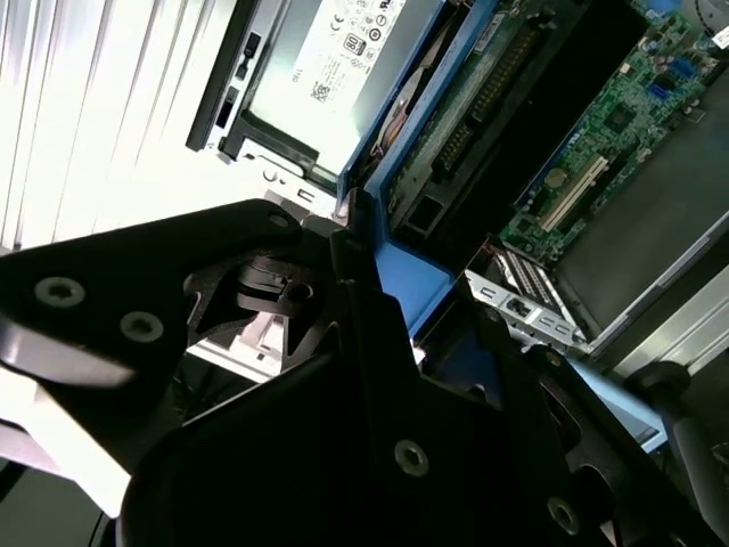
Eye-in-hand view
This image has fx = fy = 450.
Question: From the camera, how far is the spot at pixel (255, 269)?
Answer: I'd estimate 4.1 inches.

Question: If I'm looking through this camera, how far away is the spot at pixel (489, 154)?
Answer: It's roughly 4.9 inches from the lens.

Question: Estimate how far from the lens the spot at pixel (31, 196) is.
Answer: Depth: 19.5 inches.

